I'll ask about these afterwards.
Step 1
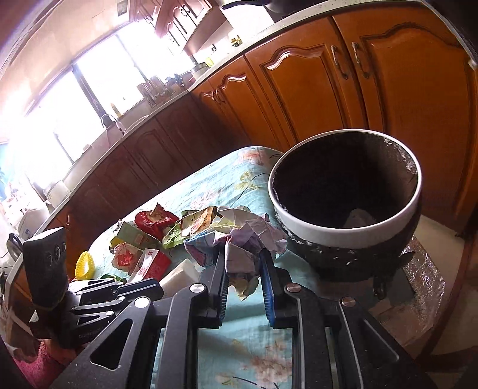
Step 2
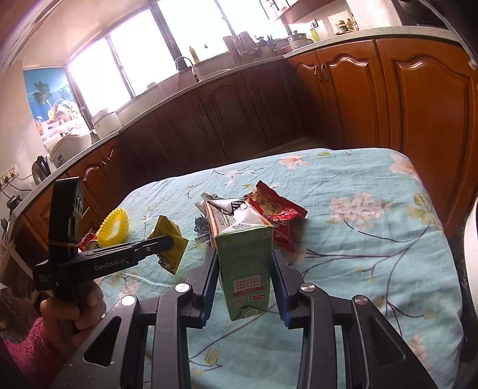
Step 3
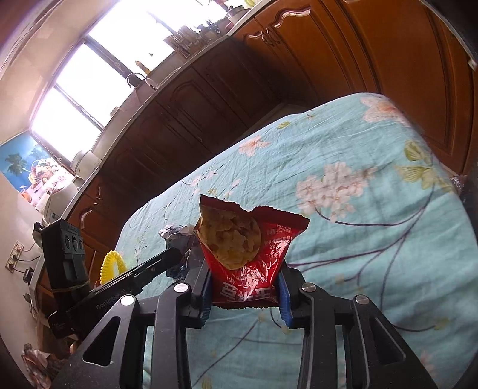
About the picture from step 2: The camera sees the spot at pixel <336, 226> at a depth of 19.8 cm.
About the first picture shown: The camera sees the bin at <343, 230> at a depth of 14.0 cm.
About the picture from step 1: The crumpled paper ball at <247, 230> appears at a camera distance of 11.5 cm.
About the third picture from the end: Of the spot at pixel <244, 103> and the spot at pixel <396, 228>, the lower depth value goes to the spot at pixel <396, 228>.
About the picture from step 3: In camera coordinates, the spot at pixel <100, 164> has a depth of 113.6 cm.
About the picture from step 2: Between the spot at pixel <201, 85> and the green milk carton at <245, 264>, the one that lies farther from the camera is the spot at pixel <201, 85>.
